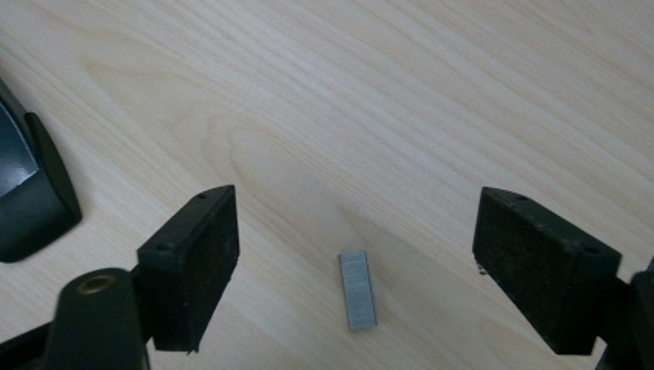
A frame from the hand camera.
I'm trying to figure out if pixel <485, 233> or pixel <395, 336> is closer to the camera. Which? Pixel <485, 233>.
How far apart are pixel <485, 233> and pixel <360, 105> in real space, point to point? ~107 millimeters.
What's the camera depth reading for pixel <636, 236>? ~171 millimeters.
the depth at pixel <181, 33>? ~186 millimeters.
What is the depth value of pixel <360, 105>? ~180 millimeters.
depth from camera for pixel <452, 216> ~171 millimeters.
